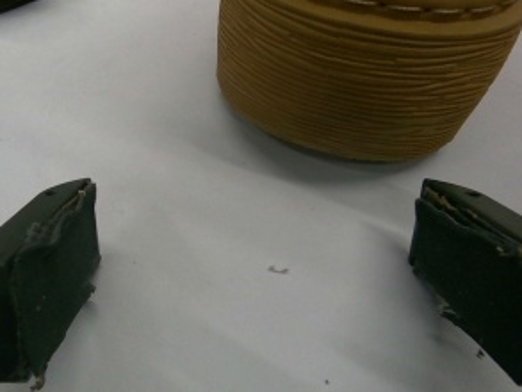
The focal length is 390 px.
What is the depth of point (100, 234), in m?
0.106
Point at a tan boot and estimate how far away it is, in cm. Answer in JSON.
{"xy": [380, 63], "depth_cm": 8.9}
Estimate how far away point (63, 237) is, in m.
0.073
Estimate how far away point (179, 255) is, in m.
0.102
